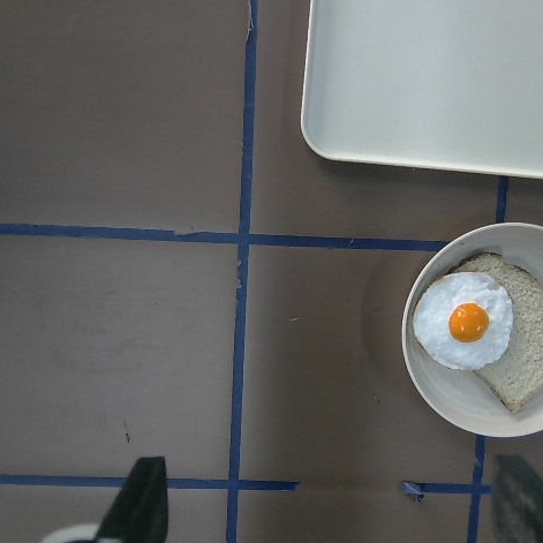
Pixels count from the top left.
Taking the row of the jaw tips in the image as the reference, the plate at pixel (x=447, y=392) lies above it.
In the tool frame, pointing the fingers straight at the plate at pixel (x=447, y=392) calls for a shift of 14cm right and 9cm down.
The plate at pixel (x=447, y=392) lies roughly 38cm from the fingertips.
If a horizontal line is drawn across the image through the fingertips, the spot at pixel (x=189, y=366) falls above it.
